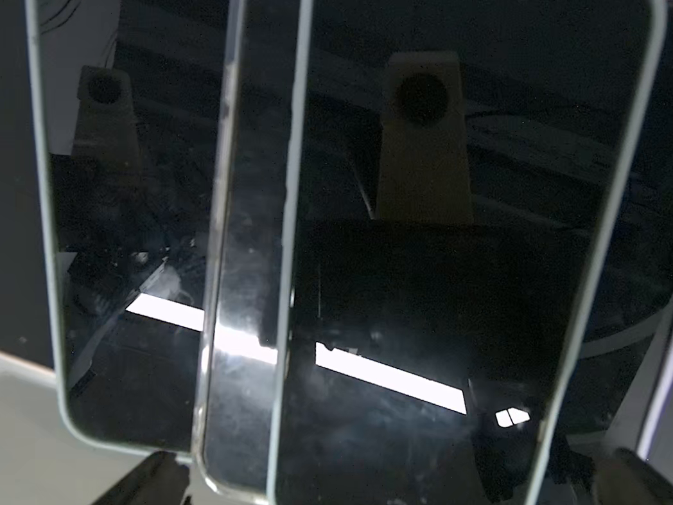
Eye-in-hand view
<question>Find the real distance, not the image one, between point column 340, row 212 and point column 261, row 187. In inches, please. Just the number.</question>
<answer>0.8</answer>
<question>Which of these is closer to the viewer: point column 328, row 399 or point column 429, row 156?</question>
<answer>point column 429, row 156</answer>
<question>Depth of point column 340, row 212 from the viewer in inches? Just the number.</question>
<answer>4.4</answer>
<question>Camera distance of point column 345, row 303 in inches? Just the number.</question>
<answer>4.6</answer>
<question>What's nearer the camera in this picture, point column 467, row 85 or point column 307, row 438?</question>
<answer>point column 467, row 85</answer>
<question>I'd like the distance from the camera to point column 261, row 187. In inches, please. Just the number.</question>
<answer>4.5</answer>
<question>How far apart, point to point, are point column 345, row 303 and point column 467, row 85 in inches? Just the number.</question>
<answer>2.4</answer>
